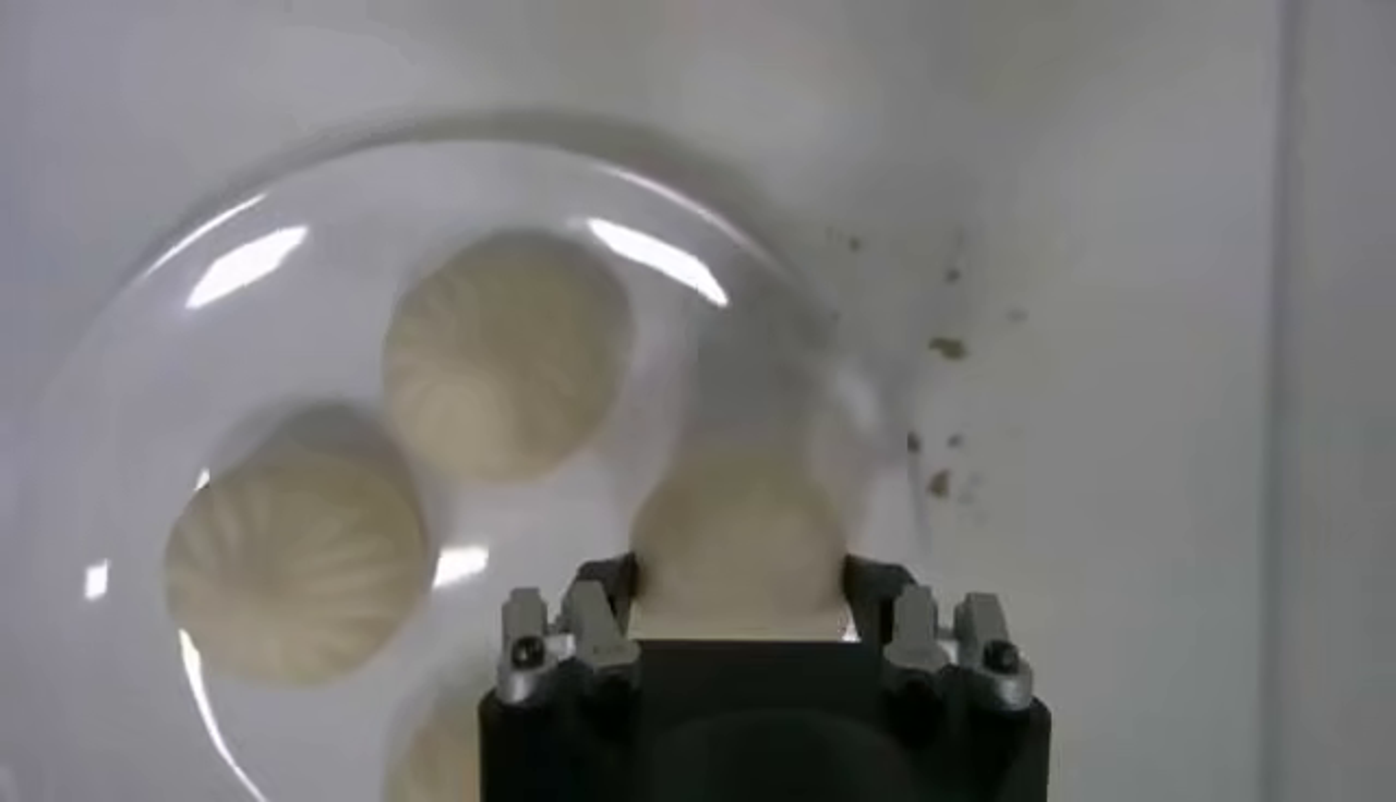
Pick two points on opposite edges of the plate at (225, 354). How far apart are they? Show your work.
Real size ≈ 21.4 cm
Edge pixels: (268, 184), (490, 670)
Size in pixels = √((490 - 268)² + (670 - 184)²) = 534 px
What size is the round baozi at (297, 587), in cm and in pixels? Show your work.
Real size ≈ 8.3 cm
Edge pixels: (297, 456), (297, 683)
Size in pixels = 683 - 456 = 227 px
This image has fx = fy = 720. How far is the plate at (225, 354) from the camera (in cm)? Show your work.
Depth = focal length × real size / size in pixels = 720 × 21.4 / 534 = 28.9 cm
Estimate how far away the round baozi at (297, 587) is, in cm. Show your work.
Depth = focal length × real size / size in pixels = 720 × 8.3 / 227 = 26.3 cm
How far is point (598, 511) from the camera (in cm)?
29.9
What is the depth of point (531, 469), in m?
0.285
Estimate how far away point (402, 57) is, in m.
0.290
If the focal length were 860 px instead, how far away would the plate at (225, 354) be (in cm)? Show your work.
Depth = focal length × real size / size in pixels = 860 × 21.4 / 534 = 34.5 cm
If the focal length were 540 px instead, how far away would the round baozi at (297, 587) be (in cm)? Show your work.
Depth = focal length × real size / size in pixels = 540 × 8.3 / 227 = 19.7 cm
